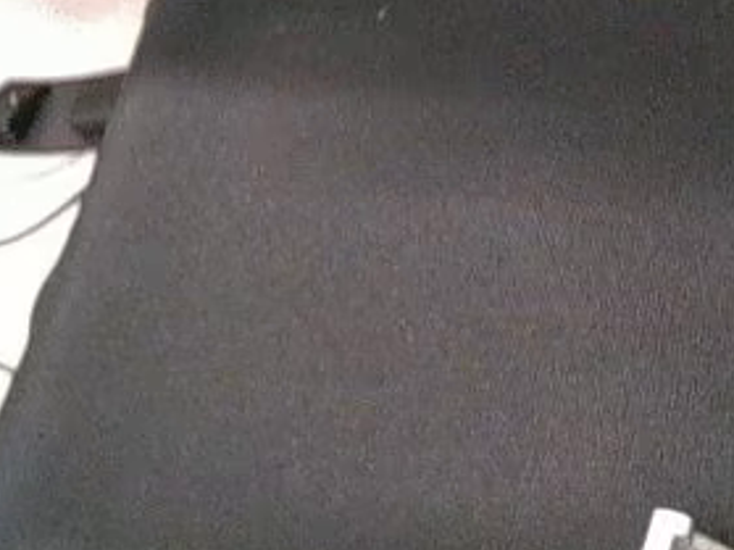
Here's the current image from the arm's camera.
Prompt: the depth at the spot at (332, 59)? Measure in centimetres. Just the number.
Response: 30.2

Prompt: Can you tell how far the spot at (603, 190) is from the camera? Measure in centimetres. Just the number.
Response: 25.9

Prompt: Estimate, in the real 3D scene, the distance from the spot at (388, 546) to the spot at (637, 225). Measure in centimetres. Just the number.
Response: 9.7

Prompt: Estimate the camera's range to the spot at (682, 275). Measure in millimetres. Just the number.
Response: 242

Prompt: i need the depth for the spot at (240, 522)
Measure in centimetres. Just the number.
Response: 24.7

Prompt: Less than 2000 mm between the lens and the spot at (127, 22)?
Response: yes

